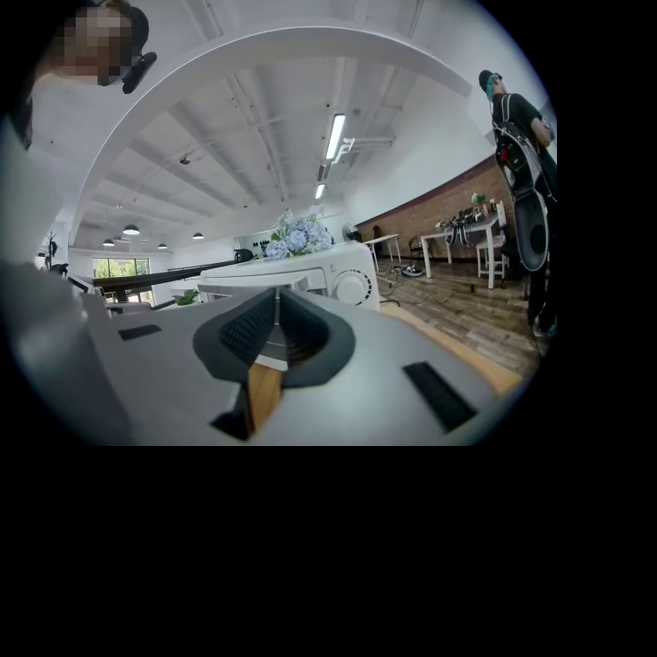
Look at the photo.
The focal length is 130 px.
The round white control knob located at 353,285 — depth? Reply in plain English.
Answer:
About 0.5 feet.
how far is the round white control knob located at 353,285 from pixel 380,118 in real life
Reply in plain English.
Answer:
12.3 feet
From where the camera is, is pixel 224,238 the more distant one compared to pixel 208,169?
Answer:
Yep.
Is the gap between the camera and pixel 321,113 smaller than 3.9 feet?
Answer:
Nope.
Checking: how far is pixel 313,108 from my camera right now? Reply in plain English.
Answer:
6.8 feet from the camera.
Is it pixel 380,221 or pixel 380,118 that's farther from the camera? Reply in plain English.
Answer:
It would be pixel 380,221.
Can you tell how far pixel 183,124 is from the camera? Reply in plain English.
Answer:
Its depth is about 5.9 feet.
